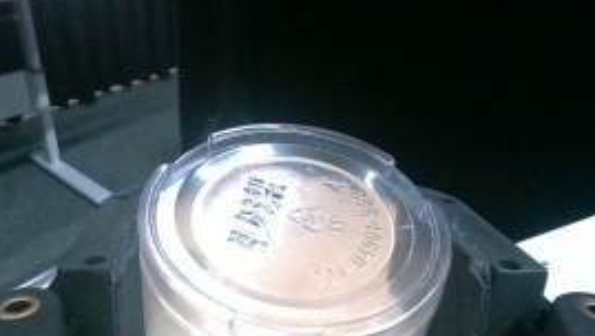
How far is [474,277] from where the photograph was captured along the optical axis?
0.079 metres

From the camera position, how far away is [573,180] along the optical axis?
40.61 inches

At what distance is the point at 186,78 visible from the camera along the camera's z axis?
161.9 centimetres

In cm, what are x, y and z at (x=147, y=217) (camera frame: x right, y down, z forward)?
(-2.6, 0.9, 8.0)

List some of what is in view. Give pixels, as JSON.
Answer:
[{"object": "single clear plastic cup", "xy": [286, 306]}]

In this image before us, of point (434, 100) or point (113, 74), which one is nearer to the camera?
point (434, 100)

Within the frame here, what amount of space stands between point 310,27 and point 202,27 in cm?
38.9

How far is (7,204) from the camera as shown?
152.3cm

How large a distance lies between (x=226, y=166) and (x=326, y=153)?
0.071ft

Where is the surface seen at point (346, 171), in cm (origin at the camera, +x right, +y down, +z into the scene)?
(0.9, 0.1, 9.9)

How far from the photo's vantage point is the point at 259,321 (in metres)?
0.069

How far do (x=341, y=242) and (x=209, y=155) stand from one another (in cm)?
3.2

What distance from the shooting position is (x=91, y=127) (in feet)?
6.899

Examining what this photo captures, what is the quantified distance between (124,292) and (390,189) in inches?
2.11

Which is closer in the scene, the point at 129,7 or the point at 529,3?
the point at 529,3

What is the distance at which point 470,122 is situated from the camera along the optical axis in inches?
44.05

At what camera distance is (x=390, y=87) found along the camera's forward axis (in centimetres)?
121.0

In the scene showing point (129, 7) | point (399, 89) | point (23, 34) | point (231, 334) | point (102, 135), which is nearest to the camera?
point (231, 334)
